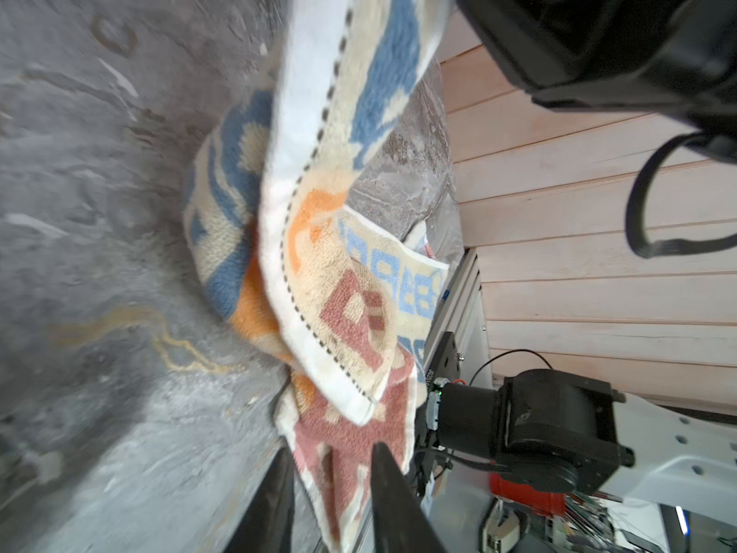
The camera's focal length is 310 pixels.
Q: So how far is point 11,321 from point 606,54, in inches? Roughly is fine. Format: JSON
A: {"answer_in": 7}
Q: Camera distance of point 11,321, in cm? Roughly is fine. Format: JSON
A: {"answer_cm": 7}
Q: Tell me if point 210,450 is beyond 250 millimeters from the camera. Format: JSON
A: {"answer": false}
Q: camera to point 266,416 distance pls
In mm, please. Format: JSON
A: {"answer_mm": 150}
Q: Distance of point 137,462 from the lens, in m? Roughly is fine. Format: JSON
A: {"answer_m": 0.10}
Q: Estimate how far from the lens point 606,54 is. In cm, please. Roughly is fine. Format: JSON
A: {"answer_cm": 9}
